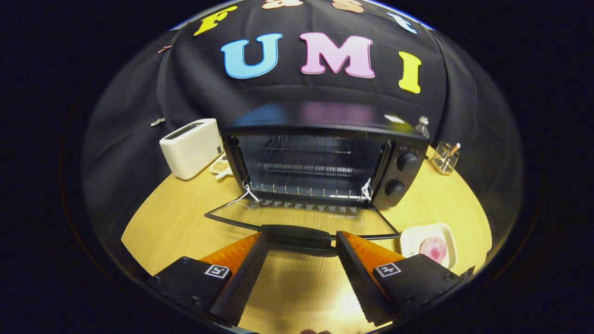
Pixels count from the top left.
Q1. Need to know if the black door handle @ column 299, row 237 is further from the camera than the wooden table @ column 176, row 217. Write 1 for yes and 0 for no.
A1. 0

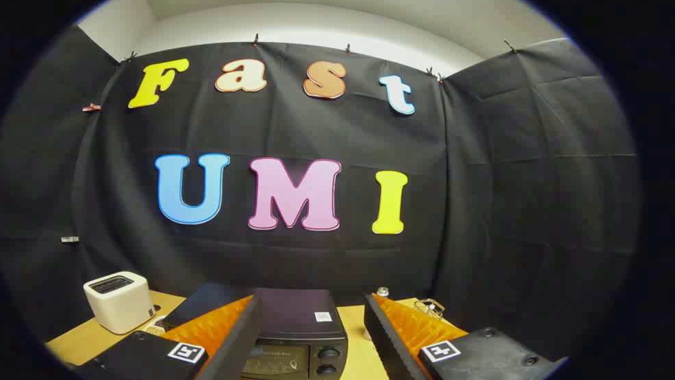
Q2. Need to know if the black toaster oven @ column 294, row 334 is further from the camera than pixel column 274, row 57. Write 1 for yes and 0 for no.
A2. 0

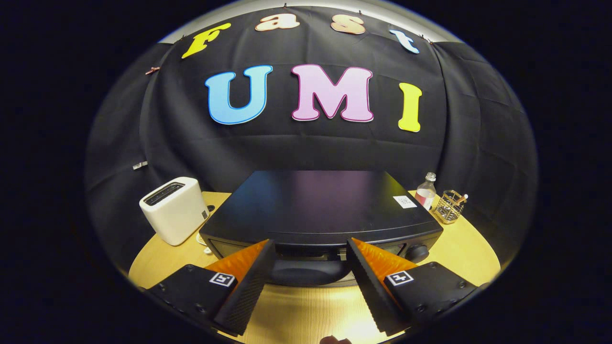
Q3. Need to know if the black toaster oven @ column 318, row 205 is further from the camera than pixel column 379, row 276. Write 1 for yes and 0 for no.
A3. 1

